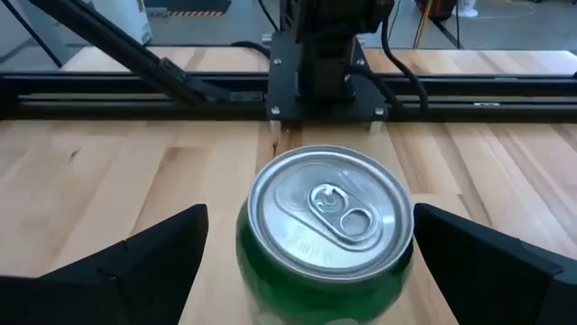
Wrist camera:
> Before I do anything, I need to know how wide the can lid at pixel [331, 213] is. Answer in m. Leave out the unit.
0.055
